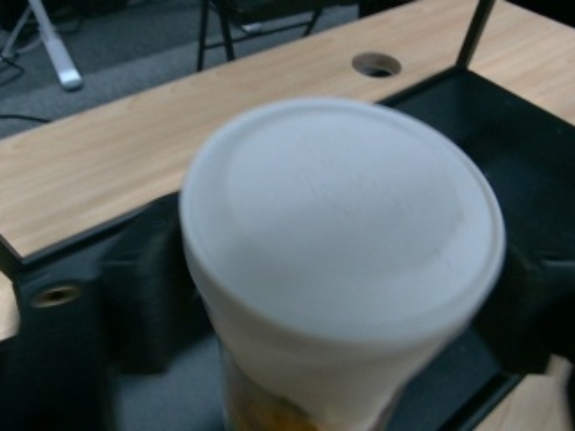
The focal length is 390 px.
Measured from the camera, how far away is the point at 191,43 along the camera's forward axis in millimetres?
1659

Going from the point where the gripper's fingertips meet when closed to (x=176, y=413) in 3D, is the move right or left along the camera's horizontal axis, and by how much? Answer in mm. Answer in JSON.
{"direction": "left", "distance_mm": 59}

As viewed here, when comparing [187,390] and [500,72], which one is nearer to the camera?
[187,390]

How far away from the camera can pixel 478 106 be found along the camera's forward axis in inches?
12.71

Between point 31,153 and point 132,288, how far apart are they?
29.1cm

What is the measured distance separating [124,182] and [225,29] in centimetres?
83.4

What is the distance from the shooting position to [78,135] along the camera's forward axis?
313mm

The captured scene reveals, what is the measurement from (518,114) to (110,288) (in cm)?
34.5

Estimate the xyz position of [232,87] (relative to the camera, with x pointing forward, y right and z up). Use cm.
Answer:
(36.2, -5.1, 11.9)

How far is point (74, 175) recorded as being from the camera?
285mm

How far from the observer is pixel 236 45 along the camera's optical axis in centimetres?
149.5

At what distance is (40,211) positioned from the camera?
0.262 m

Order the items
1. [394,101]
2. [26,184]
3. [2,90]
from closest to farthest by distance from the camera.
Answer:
1. [26,184]
2. [394,101]
3. [2,90]

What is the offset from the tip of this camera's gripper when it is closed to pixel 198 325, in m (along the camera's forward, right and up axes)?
(0.085, -0.055, -0.054)

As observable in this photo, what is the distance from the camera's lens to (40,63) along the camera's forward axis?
1.544 metres

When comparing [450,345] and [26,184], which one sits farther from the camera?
[26,184]

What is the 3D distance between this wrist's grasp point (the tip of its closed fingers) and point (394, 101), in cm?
24.4

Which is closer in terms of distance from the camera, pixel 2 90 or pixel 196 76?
pixel 196 76

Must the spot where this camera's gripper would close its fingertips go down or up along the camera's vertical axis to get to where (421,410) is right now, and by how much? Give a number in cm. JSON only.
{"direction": "down", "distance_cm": 8.5}

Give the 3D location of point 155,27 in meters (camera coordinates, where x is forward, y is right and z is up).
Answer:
(1.749, -0.594, 0.845)

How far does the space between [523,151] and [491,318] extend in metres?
0.256

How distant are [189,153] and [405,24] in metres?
0.314

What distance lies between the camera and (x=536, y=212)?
249 millimetres

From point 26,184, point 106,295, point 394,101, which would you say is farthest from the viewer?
point 394,101

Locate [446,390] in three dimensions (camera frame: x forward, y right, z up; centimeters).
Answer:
(17.9, 7.3, -8.1)

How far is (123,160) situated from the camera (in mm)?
295

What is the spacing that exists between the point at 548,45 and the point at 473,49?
0.468ft
